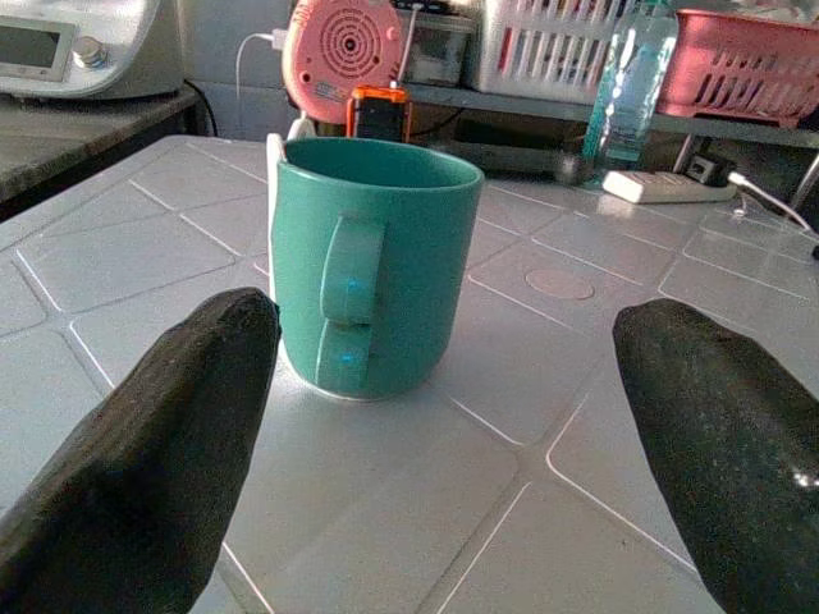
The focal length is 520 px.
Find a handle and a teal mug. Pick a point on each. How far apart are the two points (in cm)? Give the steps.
Handle: pixel (353, 255), depth ≈ 16.1 cm
Teal mug: pixel (374, 216), depth ≈ 16.6 cm
Gap in the image plane ≈ 1.4 cm
Depth gap = 16.6 - 16.1 = 0.5 cm
Total distance = √(gap in the image plane² + depth gap²) = √(1.4² + 0.5²) = 1.5 cm
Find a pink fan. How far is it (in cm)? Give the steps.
Location: (342, 45)
Edge pixels: (283, 62), (398, 62)
Span in pixels = 398 - 283 = 115 px
True span ≈ 13.1 cm
Depth = focal length · true span / span in pixels = 520 · 13.1 / 115 = 59.2 cm
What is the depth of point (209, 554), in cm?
7.1
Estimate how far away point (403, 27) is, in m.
0.597
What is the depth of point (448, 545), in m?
0.160
